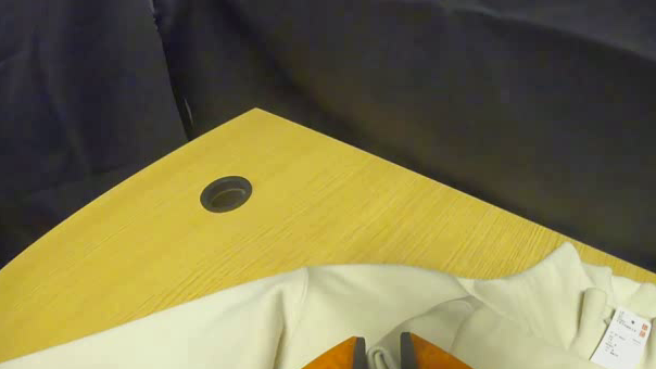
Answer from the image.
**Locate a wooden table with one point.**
(140, 245)

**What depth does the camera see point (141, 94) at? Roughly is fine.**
Roughly 61 centimetres.

